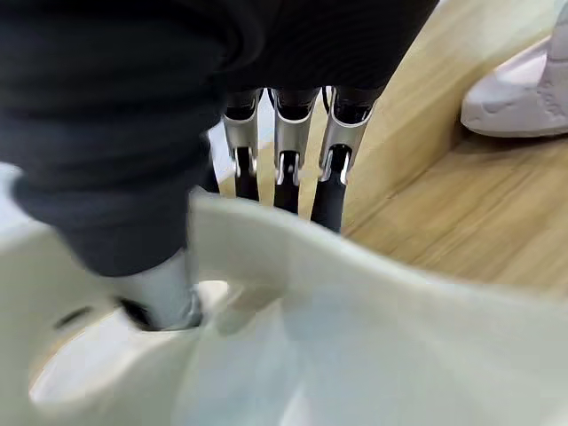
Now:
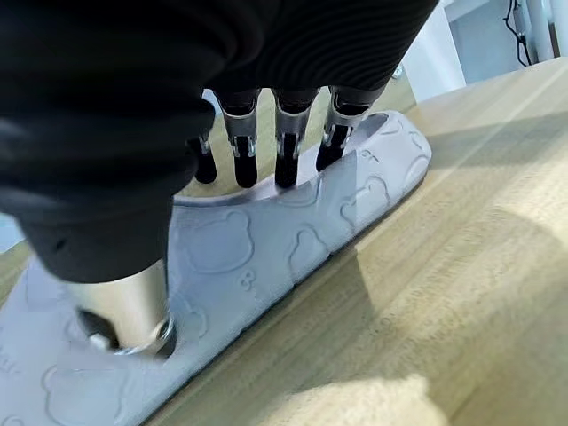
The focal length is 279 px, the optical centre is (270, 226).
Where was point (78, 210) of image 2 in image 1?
on the gripper
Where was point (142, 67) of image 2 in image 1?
on the gripper
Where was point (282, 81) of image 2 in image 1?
on the gripper
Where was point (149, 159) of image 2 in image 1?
on the gripper
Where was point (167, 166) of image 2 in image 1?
on the gripper
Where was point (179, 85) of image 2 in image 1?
on the gripper
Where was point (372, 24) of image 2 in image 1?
on the gripper
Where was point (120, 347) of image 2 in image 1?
on the gripper
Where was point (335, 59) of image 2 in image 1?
on the gripper
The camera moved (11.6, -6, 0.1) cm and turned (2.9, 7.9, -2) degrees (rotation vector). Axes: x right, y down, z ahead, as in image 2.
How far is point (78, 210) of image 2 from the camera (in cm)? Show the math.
In image 1: it moves with the camera, so can't triangulate
Estimated depth ≈ 5.0 cm
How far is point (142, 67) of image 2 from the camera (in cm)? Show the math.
In image 1: it moves with the camera, so can't triangulate
Estimated depth ≈ 4.4 cm
